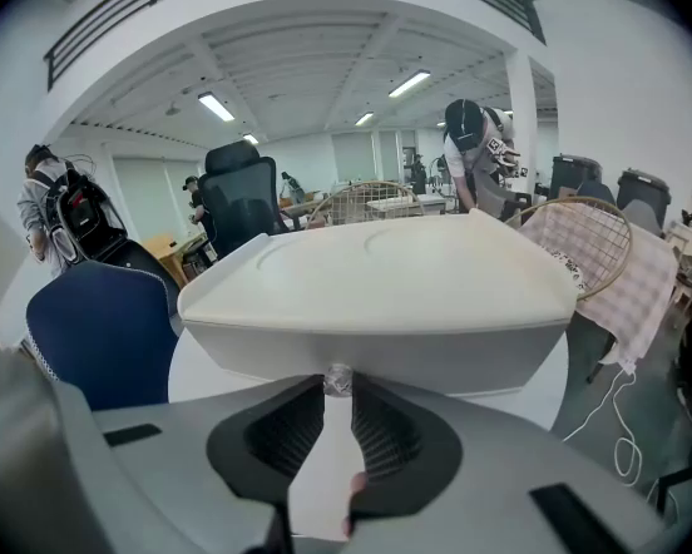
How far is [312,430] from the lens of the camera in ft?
0.279

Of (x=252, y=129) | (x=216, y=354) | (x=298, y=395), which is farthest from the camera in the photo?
(x=252, y=129)

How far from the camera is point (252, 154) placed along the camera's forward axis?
101.6 centimetres

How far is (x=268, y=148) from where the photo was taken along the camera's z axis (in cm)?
471.1

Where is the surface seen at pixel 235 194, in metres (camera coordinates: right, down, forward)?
(-0.708, -0.534, 1.058)

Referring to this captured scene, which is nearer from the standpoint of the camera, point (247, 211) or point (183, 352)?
point (183, 352)

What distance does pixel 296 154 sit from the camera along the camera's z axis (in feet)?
16.258

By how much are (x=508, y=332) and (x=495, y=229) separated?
0.303 feet

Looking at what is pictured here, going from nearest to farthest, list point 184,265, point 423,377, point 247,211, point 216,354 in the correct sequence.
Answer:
point 423,377
point 216,354
point 247,211
point 184,265

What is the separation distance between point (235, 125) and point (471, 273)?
5418 mm

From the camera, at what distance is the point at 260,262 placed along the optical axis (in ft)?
0.493

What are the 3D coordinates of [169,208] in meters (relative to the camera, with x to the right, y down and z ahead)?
(-3.747, -1.503, 3.018)

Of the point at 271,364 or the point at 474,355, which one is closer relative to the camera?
the point at 474,355

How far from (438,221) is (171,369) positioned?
298 mm

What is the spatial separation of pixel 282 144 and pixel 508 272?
638.7 cm

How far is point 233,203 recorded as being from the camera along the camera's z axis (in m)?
1.069

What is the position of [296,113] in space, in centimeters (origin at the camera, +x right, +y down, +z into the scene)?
(-113.3, -387.7, 359.2)

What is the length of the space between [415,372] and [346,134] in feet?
21.470

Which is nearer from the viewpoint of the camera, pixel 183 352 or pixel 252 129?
pixel 183 352

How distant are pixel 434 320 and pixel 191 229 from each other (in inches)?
213.98

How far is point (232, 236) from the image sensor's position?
1.111 meters

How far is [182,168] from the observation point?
350.4 cm

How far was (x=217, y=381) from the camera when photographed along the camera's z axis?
0.421 ft
